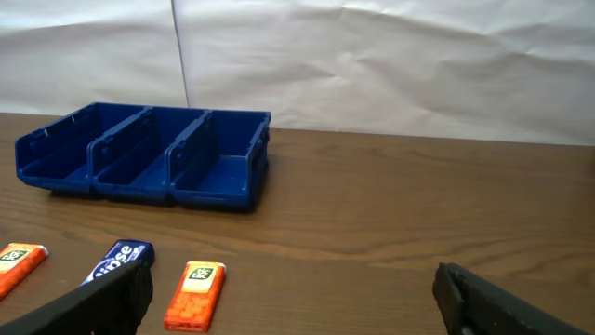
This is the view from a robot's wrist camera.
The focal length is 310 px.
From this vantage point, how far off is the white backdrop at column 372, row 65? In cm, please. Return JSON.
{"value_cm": 54.7}
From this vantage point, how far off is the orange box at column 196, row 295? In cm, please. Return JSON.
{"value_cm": 26.4}
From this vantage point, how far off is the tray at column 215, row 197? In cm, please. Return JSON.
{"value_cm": 37.1}
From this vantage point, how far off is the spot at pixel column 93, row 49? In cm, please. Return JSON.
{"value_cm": 55.7}
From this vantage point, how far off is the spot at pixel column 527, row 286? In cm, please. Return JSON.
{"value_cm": 30.4}
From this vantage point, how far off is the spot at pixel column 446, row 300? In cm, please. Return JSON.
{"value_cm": 9.3}
